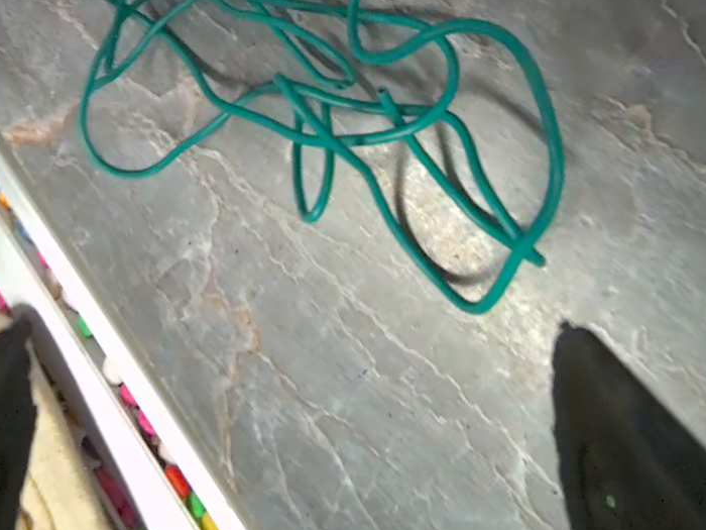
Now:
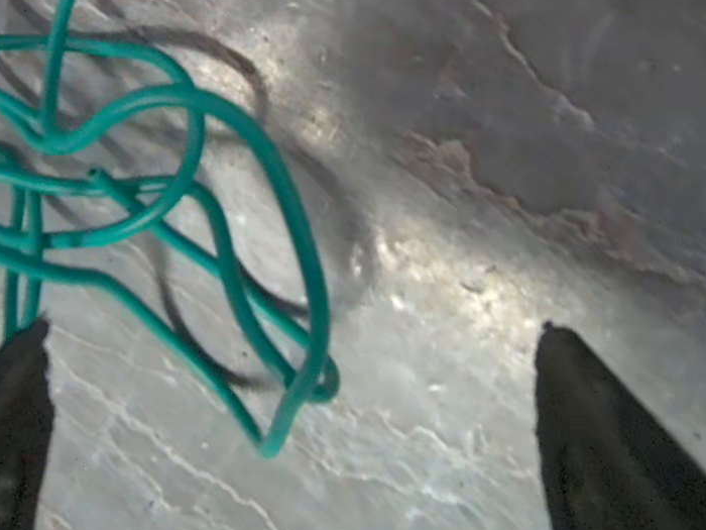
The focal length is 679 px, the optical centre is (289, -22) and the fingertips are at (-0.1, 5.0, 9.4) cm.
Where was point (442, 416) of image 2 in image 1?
[612, 317]
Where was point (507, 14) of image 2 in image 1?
[688, 17]
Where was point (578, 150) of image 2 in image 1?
out of view
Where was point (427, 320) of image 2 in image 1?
[608, 238]
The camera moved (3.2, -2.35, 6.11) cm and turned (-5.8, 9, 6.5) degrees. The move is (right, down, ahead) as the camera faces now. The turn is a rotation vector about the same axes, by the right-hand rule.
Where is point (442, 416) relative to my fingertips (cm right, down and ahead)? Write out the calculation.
Match in image 1: (612, 317)
Lens distortion: small
Without the rotation = (612, 317) rotated by (5.8, -9, -6.5) degrees = (508, 189)
Disparity in y = 189 - 416 = -227 px
Pixels from centre = 189 - (-22) = 211 px
Depth = (focal length · move down - pixels from centre · move ahead) / disparity = (679 · (-2.35) - 211 · 6.11) / (-227) = (-1595.65 - 1289.21) / (-227) = -2884.86 / (-227) = 12.7 cm
Right of the camera ≈ 2.8 cm
Down from the camera ≈ 7.7 cm
From the fingertips = (right, down, depth) - fingertips = (2.8, 7.7, 12.7) - (-0.1, 5.0, 9.4) = (2.9, 2.7, 3.3) cm
Between the fingers? no
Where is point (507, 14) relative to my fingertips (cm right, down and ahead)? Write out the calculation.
Match in image 1: (688, 17)
Lens distortion: small
Without the rotation = (688, 17) rotated by (5.8, -9, -6.5) degrees = (554, -89)
Disparity in y = -89 - 14 = -103 px
Pixels from centre = -89 - (-22) = -67 px
Depth = (focal length · move down - pixels from centre · move ahead) / disparity = (679 · (-2.35) - (-67) · 6.11) / (-103) = (-1595.65 - (-409.37)) / (-103) = -1186.28 / (-103) = 11.5 cm
Right of the camera = (x - centre x) · depth / focal length = (507 - 289) · 11.5 / 679 = 3.7 cm
Down from the camera = (y - centre y) · depth / focal length = (14 - (-22)) · 11.5 / 679 = 0.6 cm
From the fingertips = (right, down, depth) - fingertips = (3.7, 0.6, 11.5) - (-0.1, 5.0, 9.4) = (3.8, -4.4, 2.1) cm
Between the fingers? no
